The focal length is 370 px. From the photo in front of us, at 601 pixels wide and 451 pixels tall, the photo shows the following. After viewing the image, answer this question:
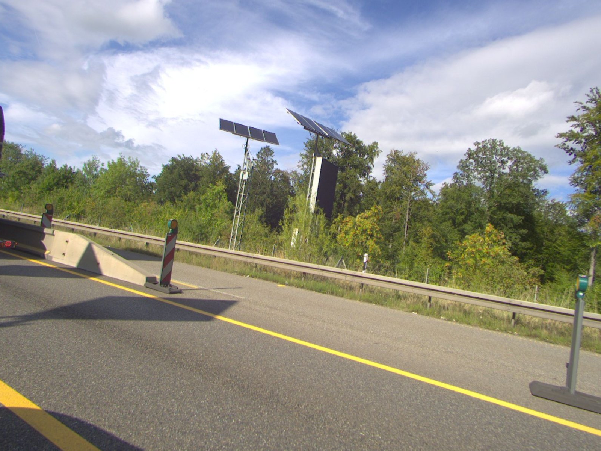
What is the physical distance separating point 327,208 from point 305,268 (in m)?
3.50

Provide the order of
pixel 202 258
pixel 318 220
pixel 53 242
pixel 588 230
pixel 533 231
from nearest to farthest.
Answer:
1. pixel 53 242
2. pixel 318 220
3. pixel 202 258
4. pixel 588 230
5. pixel 533 231

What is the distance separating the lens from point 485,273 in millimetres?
17980

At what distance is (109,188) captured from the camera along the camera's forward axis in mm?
51368

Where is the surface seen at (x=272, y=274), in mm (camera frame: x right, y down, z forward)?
(-944, 1590, 12341)

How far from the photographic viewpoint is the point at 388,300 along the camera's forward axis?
10586mm

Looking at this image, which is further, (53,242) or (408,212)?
(408,212)

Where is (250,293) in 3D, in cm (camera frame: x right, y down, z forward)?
(-125, 162, 912)

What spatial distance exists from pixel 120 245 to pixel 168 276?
9840 millimetres

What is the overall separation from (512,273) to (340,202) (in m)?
52.8

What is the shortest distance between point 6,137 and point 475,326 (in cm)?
1255

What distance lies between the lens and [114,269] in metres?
8.58

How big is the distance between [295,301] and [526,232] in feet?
199

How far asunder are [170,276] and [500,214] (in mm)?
61760

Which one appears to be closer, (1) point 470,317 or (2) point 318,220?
(1) point 470,317

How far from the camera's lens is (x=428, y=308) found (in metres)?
9.99

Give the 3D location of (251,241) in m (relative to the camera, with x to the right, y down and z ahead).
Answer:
(-3.21, 0.97, 23.90)

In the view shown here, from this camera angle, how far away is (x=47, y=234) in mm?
10292

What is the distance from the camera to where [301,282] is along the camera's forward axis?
461 inches

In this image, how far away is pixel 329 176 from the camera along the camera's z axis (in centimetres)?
1452

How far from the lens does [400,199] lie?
58095mm

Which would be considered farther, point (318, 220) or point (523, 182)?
point (523, 182)

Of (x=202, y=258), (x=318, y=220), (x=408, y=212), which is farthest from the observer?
(x=408, y=212)
